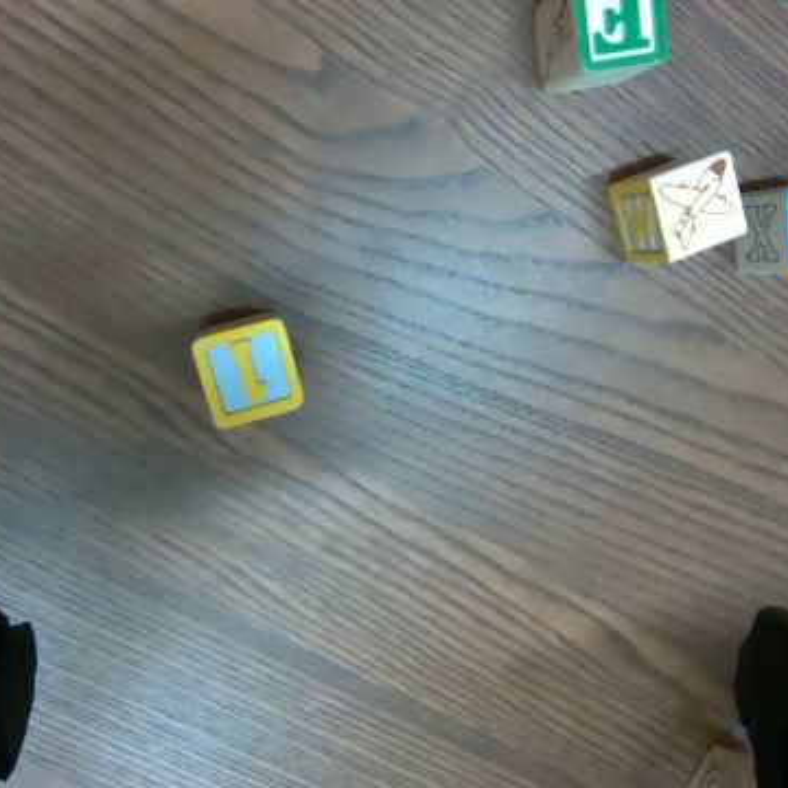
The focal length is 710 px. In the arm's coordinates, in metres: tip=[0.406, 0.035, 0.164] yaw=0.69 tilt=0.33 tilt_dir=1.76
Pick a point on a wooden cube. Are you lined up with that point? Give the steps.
Wooden cube: pixel (603, 36)
Where the gripper would land: (282, 411)
Gap right in the image ≈ 0.100 m
Gap up in the image ≈ 0.125 m
Image right, in the arm's axes = (cos(yaw), sin(yaw)) = (cos(0.69), sin(0.69)) = (0.771, 0.637)
Image up, in the arm's axes = (-sin(yaw), cos(yaw)) = (-0.637, 0.771)
Move = gap right × image right + gap up × image up = 0.100 × (0.771, 0.637) + 0.125 × (-0.637, 0.771) = (-0.003, 0.160) m
Target = tip + move = (0.406, 0.035) + (-0.003, 0.160) = (0.403, 0.195) m
Distance to move = √((-0.003)² + 0.160²) = 0.160 m
Lined up (within 0.02 m)? 0.160 ≥ 0.02, so no
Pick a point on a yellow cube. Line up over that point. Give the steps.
Yellow cube: pixel (241, 351)
Where the gripper would land: (282, 411)
Gap right in the image ≈ -0.014 m
Gap up in the image ≈ 0.025 m
Image right, in the arm's axes = (cos(yaw), sin(yaw)) = (cos(0.69), sin(0.69)) = (0.771, 0.637)
Image up, in the arm's axes = (-sin(yaw), cos(yaw)) = (-0.637, 0.771)
Move = gap right × image right + gap up × image up = -0.014 × (0.771, 0.637) + 0.025 × (-0.637, 0.771) = (-0.027, 0.010) m
Target = tip + move = (0.406, 0.035) + (-0.027, 0.010) = (0.379, 0.045) m
Distance to move = √((-0.027)² + 0.010²) = 0.029 m
Lined up already (within 0.02 m)? 0.029 ≥ 0.02, so no
